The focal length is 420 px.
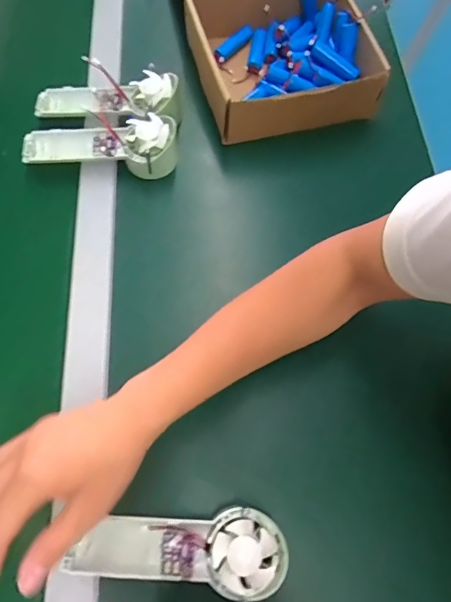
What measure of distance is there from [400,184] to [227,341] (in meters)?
0.35

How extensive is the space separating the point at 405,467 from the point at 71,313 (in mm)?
368

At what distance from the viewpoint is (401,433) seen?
1.373 ft

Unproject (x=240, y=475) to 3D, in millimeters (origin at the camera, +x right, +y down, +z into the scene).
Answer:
(16, 179, 438)

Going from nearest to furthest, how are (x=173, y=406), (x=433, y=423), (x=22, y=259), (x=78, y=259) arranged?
(x=173, y=406)
(x=433, y=423)
(x=78, y=259)
(x=22, y=259)

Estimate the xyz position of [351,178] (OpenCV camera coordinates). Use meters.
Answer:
(0.161, -0.157, 0.541)

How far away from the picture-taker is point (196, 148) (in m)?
0.53

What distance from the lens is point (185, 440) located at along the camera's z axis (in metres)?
0.44

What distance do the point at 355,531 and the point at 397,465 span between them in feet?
0.25

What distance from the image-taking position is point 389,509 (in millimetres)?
418

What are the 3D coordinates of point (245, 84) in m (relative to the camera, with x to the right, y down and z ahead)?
(0.027, -0.296, 0.572)

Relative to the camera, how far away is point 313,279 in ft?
1.11

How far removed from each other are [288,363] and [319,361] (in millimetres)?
30

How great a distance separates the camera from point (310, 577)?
40.6 cm

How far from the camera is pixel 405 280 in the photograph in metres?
0.31

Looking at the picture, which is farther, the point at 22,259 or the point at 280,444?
the point at 22,259

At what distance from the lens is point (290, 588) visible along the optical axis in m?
0.40

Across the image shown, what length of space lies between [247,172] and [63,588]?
0.47 metres

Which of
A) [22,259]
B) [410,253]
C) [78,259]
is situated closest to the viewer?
[410,253]

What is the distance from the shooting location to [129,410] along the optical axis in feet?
1.03

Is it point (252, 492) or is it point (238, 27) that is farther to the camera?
point (238, 27)

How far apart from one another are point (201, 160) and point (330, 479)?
39.8cm
